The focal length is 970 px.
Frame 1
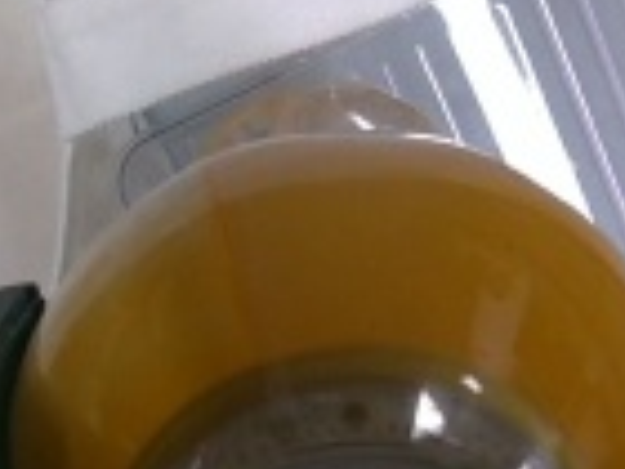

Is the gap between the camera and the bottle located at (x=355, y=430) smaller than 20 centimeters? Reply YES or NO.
YES
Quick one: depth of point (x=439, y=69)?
25.9 centimeters
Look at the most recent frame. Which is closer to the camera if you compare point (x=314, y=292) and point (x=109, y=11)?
point (x=314, y=292)
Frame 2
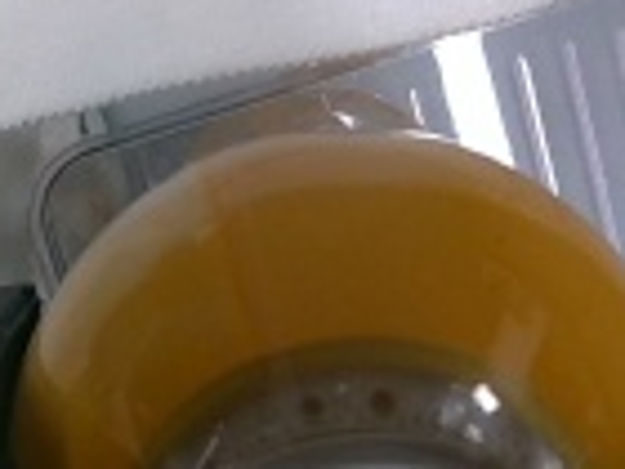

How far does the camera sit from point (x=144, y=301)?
7.6 centimeters
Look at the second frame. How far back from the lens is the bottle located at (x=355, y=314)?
7.3 centimeters
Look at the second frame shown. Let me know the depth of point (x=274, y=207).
7.7 centimeters
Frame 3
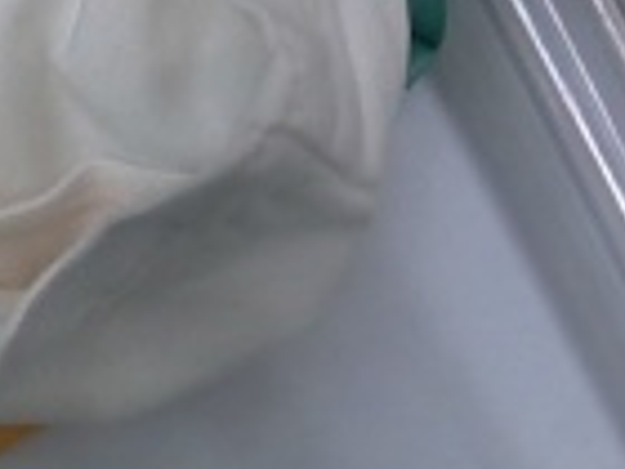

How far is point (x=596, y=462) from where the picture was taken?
23.2 centimeters
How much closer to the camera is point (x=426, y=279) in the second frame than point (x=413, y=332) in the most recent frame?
15.2 centimeters
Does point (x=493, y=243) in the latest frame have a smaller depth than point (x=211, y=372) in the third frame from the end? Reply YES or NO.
NO
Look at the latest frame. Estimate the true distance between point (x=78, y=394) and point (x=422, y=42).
9.8 centimeters
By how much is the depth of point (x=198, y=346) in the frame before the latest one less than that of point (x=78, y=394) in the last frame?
9.3 centimeters
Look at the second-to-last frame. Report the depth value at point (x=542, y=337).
7.6 centimeters
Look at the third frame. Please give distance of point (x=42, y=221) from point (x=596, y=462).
14.1 centimeters
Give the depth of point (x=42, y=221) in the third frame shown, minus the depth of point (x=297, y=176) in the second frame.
9.9 centimeters
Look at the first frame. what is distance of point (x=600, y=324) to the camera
7.9 centimeters
